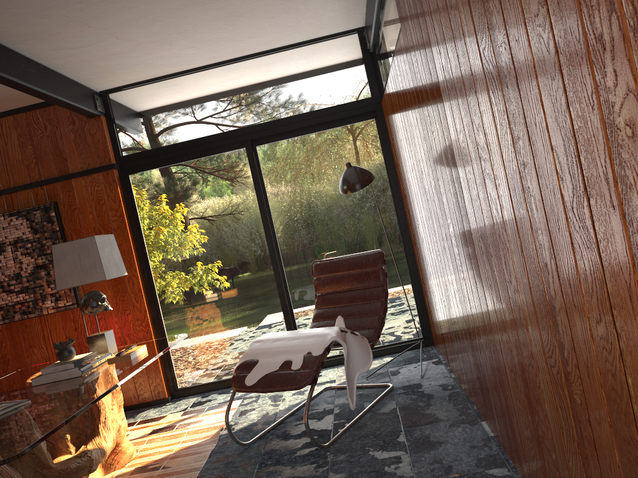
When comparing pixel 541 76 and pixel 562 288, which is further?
pixel 562 288

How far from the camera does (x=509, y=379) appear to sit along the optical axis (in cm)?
200

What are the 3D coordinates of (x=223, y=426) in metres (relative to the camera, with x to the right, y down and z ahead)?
(-0.61, 1.20, 3.54)

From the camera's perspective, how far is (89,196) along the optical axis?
4.44 m

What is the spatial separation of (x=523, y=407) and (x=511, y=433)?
351 mm

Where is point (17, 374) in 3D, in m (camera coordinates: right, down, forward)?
(-1.88, 0.85, 3.45)

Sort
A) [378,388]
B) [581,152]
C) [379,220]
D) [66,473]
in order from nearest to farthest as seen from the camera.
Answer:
[581,152]
[66,473]
[378,388]
[379,220]

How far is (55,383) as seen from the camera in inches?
112

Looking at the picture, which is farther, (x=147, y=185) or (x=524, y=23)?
(x=147, y=185)

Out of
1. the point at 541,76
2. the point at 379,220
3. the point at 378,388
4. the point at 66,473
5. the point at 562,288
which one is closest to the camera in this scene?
the point at 541,76

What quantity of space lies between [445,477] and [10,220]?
12.6 feet

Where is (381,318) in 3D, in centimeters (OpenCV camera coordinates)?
(41, 52, 358)

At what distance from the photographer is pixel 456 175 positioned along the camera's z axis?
2.13m

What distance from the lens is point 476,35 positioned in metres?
1.48

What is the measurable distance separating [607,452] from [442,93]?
1.33 metres

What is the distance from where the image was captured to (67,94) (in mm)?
3912

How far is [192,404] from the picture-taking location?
4242mm

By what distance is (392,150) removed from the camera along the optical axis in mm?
4342

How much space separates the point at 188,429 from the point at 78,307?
1.52 metres

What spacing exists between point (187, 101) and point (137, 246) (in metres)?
1.24

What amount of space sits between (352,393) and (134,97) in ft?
9.65

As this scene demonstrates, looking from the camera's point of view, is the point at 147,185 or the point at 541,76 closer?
the point at 541,76

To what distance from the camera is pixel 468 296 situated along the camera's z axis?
7.98ft
